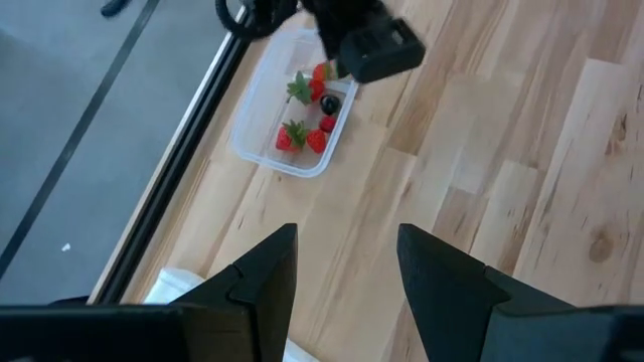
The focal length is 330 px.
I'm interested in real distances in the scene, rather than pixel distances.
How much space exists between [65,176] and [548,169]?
6.409 ft

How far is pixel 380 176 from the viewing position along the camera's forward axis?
380mm

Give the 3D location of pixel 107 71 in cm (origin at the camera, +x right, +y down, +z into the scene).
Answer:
(-115.1, -59.3, 170.9)

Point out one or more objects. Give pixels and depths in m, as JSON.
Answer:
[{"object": "tupperware", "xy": [264, 141], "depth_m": 0.422}]

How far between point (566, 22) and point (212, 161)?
0.469 metres

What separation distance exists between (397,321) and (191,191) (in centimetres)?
29.4

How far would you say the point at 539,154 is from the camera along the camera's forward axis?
0.353m

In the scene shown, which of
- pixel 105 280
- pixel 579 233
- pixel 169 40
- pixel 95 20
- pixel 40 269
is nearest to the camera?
pixel 579 233

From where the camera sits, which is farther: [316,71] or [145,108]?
[145,108]

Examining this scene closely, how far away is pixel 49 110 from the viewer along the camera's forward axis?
1.715 meters

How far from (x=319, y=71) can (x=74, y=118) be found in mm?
1796

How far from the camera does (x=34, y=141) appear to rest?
5.507 feet

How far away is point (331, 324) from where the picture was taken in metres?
0.344

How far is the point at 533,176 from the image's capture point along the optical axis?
1.143ft

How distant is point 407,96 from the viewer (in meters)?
0.401

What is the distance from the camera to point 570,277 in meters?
0.316

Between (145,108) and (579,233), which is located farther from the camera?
(145,108)

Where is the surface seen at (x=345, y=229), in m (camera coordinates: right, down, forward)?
(0.024, 0.052, 0.370)
